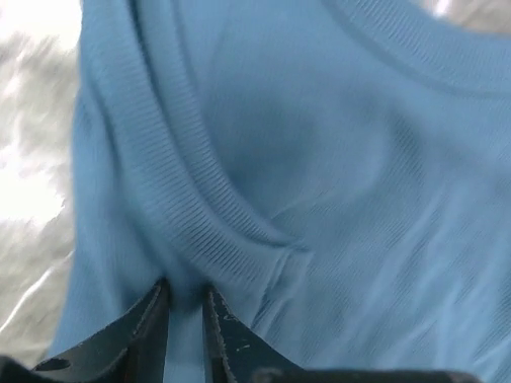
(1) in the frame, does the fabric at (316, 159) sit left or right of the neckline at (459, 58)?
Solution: Left.
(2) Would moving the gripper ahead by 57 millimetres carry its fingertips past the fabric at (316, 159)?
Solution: Yes.
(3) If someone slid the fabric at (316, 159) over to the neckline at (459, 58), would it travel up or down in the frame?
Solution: Up.
